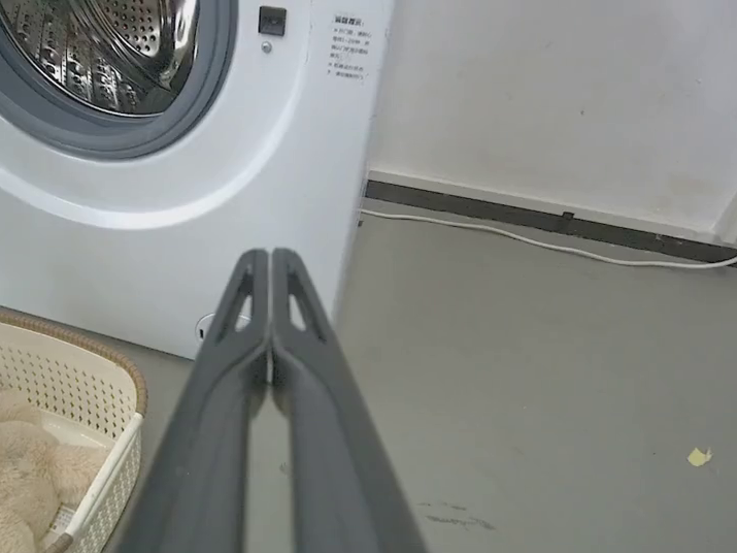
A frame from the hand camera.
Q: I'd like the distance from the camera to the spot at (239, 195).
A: approximately 0.483 metres
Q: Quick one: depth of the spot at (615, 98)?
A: approximately 0.915 metres
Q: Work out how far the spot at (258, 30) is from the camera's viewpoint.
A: approximately 0.397 metres
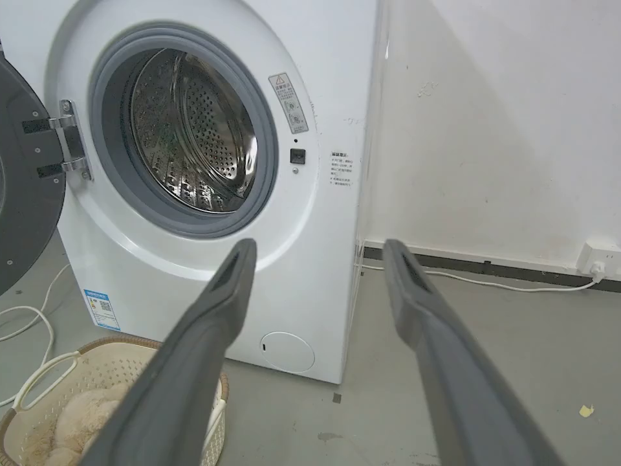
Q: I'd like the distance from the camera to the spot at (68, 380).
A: approximately 0.526 metres
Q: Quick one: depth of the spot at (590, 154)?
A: approximately 0.802 metres
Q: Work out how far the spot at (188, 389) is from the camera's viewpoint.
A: approximately 0.065 metres
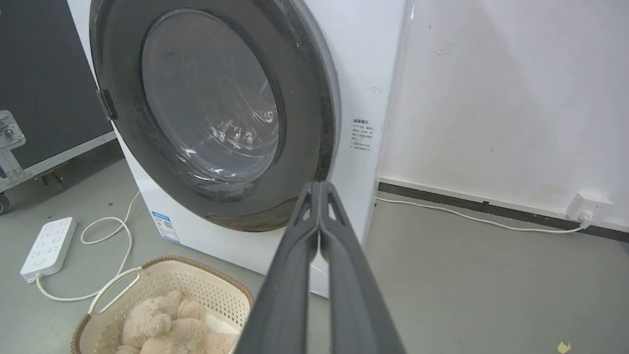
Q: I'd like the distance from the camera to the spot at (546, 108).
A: approximately 0.673 metres
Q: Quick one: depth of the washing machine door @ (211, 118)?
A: approximately 0.495 metres
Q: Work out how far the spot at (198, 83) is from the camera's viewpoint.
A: approximately 0.456 metres
